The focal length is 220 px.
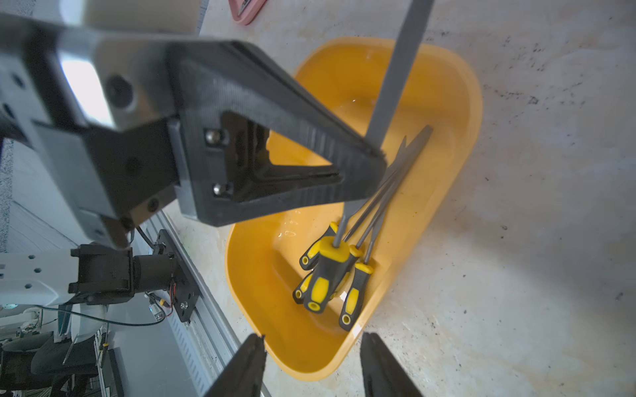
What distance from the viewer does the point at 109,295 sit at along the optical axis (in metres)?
0.333

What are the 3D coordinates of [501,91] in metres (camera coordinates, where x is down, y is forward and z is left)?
(-0.080, 0.166, -0.140)

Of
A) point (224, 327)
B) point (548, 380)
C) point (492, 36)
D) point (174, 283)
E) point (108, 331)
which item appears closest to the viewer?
point (548, 380)

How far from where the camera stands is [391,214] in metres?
0.203

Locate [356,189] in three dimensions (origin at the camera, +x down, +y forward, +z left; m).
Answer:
(-0.006, 0.088, -0.017)

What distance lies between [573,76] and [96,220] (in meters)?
0.267

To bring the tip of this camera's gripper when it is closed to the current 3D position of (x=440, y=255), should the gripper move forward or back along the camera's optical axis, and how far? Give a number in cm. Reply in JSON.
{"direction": "forward", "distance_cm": 8.3}

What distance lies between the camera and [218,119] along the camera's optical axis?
0.073m

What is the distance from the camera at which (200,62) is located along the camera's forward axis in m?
0.063

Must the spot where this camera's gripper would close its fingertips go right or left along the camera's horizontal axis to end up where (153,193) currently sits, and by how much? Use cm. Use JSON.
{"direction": "left", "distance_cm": 6.1}

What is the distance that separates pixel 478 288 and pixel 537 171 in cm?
8.5

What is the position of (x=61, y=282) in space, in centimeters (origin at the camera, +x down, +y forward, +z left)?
(9.6, 29.7, 33.9)

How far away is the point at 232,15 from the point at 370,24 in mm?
287

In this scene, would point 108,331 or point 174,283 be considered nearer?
point 174,283

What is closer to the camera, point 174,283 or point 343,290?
point 343,290

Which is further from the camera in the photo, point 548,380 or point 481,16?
point 481,16

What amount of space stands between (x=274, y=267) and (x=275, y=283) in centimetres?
2.0

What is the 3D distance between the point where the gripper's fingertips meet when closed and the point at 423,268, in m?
0.127

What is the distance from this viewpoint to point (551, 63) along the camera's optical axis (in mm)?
152

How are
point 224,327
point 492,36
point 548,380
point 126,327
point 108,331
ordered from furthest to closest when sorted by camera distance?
1. point 108,331
2. point 126,327
3. point 224,327
4. point 492,36
5. point 548,380

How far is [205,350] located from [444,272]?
38.1 cm

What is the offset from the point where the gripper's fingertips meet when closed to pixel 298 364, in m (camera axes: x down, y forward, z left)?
(0.071, 0.087, 0.013)

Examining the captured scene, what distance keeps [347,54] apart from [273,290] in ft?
0.749

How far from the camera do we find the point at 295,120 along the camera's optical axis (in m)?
0.071

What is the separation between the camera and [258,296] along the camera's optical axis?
0.774ft

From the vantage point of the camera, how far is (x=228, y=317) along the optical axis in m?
0.340

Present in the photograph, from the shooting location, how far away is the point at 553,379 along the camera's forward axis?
0.448 ft
